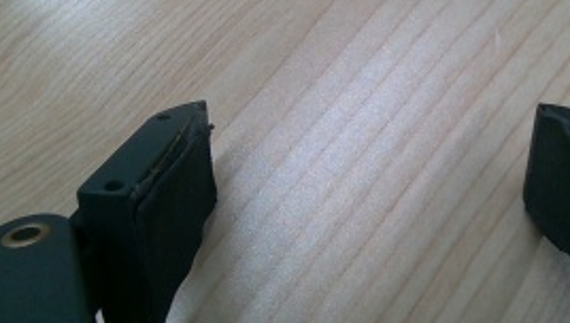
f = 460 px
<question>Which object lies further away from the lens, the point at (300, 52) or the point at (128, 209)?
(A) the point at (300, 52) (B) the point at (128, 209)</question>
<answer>(A)</answer>
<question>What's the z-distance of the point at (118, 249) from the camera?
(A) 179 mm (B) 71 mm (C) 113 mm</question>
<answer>(B)</answer>
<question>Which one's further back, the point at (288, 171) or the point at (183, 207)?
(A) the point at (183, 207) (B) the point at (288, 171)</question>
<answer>(B)</answer>
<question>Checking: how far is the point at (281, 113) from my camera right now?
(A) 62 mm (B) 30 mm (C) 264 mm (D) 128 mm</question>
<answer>(D)</answer>
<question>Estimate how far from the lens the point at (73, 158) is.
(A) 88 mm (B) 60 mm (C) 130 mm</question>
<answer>(C)</answer>
